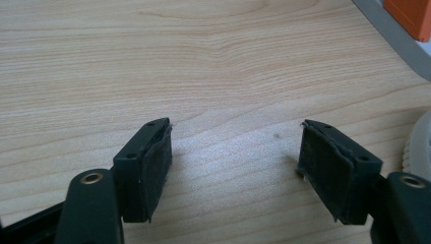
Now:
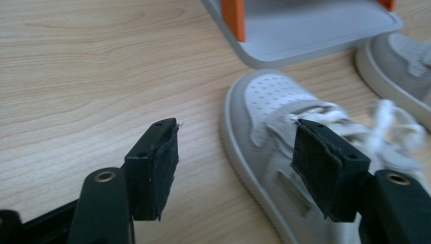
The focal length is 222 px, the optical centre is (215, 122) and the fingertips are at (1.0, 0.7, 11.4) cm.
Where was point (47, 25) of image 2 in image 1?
[160, 14]
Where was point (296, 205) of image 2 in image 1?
out of view
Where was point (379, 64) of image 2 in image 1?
out of view
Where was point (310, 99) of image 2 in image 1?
out of view
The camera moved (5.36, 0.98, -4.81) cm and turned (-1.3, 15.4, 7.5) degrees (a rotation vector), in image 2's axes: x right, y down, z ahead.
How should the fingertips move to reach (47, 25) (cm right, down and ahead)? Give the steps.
In image 1: (160, 14)
Lens distortion: small, but the point shifts too little to triangulate reliably
Estimated depth ~ 19.0 cm
Right of the camera ~ -14.6 cm
Down from the camera ~ -8.4 cm
Offset = (right, down, depth) - fingertips = (-14.6, -8.4, 19.0) - (1.0, 0.7, 11.4) = (-15.6, -9.1, 7.6) cm
If I closed now, would that point be between the fingertips? no
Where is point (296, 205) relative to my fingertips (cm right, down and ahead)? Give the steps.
In image 1: out of view, so can't triangulate
Estimated depth ~ 9.9 cm
Right of the camera = (x - centre x) * depth / focal length = (296 - 215) * 9.9 / 222 = 3.6 cm
Down from the camera = (y - centre y) * depth / focal length = (205 - 122) * 9.9 / 222 = 3.7 cm
Offset = (right, down, depth) - fingertips = (3.6, 3.7, 9.9) - (1.0, 0.7, 11.4) = (2.6, 3.0, -1.5) cm
If I closed now, would that point be between the fingertips? no
